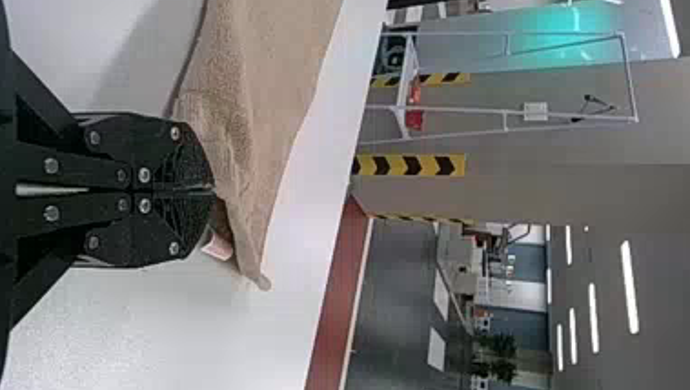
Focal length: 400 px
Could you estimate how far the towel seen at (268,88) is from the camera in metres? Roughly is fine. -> 0.3 m
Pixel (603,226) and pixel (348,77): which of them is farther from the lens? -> Pixel (603,226)
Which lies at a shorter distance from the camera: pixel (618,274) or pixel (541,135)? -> Pixel (541,135)
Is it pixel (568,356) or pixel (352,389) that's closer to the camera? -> Pixel (352,389)
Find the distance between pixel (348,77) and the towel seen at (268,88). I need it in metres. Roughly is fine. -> 0.2 m
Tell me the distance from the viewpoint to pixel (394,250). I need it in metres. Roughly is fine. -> 4.0 m
